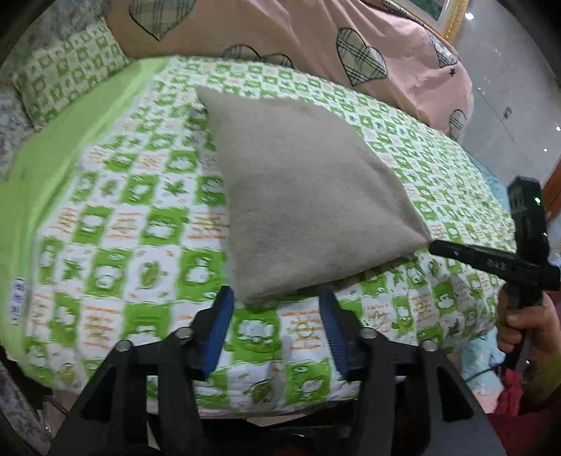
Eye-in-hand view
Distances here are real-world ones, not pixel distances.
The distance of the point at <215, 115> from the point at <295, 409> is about 34.1 centimeters.
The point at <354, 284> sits 20.3 centimeters from the camera.
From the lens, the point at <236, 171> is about 18.4 centimeters away.
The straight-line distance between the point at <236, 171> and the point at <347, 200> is 11.1 centimeters.
